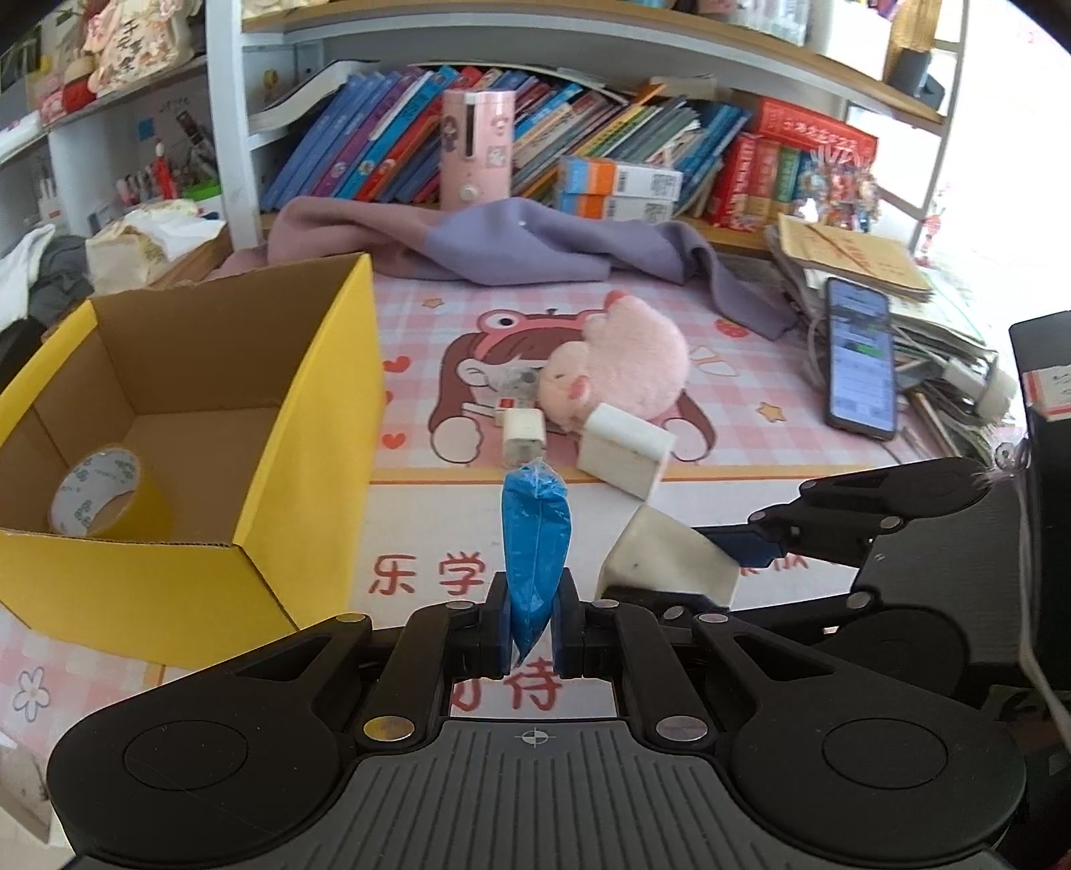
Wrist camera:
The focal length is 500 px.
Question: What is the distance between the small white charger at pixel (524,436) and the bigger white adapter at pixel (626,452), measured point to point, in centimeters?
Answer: roughly 6.3 centimeters

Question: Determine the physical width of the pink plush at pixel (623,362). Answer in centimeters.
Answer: roughly 7.4 centimeters

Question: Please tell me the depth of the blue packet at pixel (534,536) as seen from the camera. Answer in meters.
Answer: roughly 0.128 meters

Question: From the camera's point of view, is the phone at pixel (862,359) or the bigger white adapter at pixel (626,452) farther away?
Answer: the phone

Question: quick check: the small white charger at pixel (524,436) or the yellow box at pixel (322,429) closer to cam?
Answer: the yellow box

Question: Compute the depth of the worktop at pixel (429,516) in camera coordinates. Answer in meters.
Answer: roughly 0.288 meters

